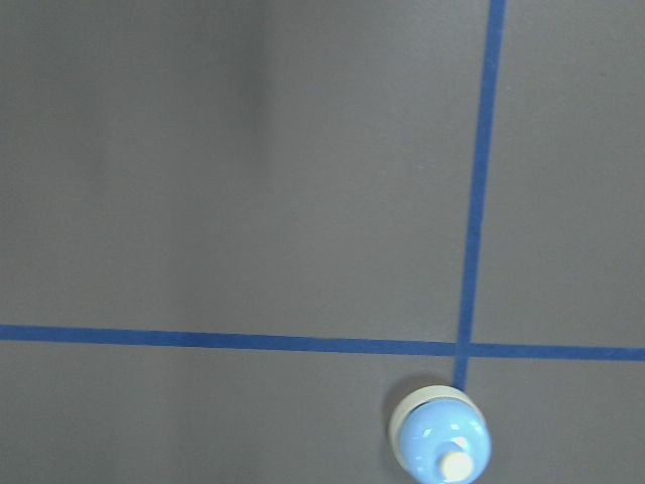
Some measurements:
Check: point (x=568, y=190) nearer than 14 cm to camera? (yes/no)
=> No
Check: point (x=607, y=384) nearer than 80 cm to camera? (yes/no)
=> Yes
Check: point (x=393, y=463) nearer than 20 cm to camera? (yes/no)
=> No
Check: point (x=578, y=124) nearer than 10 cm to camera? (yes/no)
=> No
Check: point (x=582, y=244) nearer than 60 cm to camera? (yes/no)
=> Yes
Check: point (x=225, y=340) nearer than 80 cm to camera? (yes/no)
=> Yes
